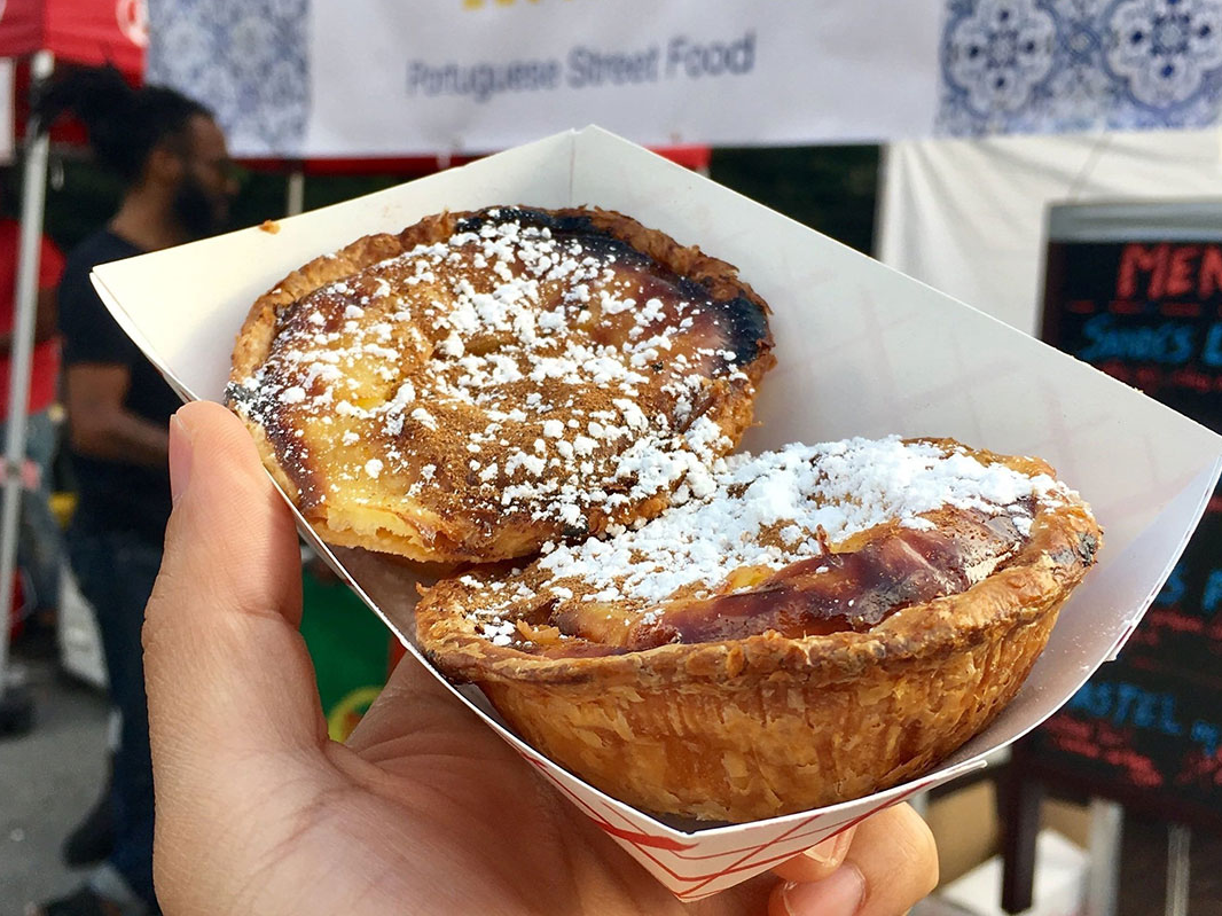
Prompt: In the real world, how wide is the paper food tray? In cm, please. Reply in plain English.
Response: A grasp on the paper food tray requires a jaw opening of about 9.8 cm.

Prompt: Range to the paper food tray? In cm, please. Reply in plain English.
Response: The picture puts the paper food tray at a depth of 20.5 cm.

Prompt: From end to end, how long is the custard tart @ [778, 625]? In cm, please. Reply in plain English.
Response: Physically, the custard tart @ [778, 625] is about 7.4 cm in length.

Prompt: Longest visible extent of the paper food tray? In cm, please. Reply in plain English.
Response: The longest visible dimension of the paper food tray is 17.0 cm.

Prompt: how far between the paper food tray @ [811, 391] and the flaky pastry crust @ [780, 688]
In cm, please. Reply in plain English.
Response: Between the paper food tray @ [811, 391] and the flaky pastry crust @ [780, 688], the distance is 8.2 cm.

